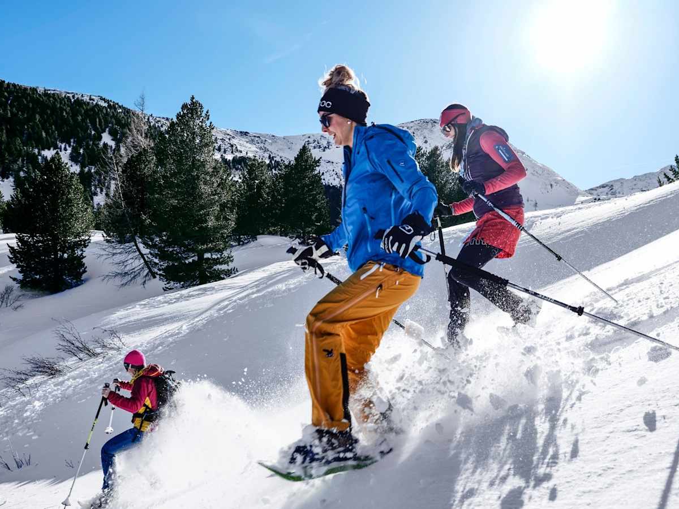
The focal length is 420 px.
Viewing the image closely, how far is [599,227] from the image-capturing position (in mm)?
9809

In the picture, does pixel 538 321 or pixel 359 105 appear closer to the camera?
pixel 359 105

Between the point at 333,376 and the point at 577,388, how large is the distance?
1260mm

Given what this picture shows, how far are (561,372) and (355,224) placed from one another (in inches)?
57.6

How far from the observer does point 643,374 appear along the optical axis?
202cm

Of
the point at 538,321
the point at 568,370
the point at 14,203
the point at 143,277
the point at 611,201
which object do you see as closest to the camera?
the point at 568,370

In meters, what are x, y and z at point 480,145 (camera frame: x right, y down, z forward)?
(1.40, -1.09, 4.20)

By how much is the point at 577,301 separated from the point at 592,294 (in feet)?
0.64

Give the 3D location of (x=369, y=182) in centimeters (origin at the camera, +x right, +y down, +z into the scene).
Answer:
(18, -44, 258)

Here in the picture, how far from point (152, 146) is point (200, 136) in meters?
9.69

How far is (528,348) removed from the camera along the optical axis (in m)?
2.74

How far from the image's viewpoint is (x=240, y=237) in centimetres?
3677

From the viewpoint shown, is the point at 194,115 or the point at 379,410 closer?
the point at 379,410

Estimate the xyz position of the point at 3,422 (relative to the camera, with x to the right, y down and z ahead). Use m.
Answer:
(-5.85, 2.92, 7.33)

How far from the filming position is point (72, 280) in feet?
93.2

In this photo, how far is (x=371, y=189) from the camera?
258 cm

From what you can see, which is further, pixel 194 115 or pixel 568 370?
pixel 194 115

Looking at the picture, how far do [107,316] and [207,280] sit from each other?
8.44 m

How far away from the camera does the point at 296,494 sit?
6.43 ft

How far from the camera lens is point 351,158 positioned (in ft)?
9.13

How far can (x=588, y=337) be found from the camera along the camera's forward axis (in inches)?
120

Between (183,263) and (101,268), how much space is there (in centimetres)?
1251

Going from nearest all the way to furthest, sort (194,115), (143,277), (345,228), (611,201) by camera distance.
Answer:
(345,228)
(611,201)
(194,115)
(143,277)
